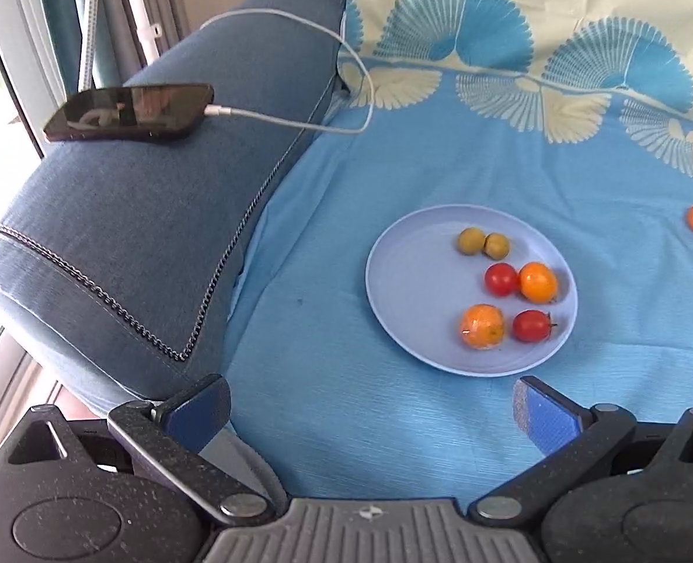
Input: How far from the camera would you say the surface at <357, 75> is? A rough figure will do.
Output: 66 cm
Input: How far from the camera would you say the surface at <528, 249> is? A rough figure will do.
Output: 42 cm
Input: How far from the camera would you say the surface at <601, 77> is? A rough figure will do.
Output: 58 cm
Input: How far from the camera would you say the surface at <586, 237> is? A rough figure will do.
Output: 44 cm
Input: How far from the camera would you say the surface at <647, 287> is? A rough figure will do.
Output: 38 cm
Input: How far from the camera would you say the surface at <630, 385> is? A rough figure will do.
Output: 32 cm
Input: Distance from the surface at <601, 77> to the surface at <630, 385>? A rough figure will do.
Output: 54 cm
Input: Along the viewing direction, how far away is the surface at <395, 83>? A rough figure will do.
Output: 66 cm
